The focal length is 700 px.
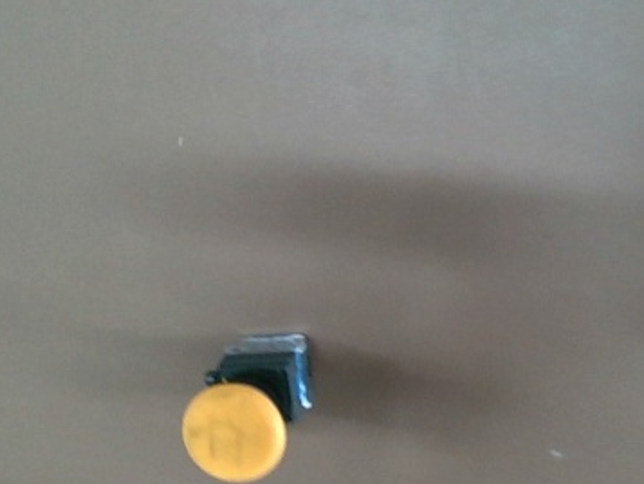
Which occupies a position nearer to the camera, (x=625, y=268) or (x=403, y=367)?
(x=625, y=268)

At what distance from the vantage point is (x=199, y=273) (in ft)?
1.096

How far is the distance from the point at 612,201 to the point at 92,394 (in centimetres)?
26.5

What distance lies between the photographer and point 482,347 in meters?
0.321

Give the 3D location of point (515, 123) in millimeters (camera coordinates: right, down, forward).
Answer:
(84, -51, 301)

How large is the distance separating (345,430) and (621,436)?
5.18 inches

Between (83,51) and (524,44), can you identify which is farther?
(83,51)

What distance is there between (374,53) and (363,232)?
0.079 m

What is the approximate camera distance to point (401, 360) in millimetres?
328

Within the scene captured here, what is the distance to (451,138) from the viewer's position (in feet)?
1.003

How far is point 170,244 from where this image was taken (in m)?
0.333

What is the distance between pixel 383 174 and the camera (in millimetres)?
313

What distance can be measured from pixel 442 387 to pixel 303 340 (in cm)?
6.9

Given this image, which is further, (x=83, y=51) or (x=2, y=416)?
(x=2, y=416)

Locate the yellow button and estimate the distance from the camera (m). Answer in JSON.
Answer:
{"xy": [237, 427], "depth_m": 0.259}

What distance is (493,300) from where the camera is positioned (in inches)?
12.44

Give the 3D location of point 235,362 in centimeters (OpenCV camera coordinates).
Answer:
(-3.7, 5.2, 30.2)

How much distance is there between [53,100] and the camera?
1.079 feet
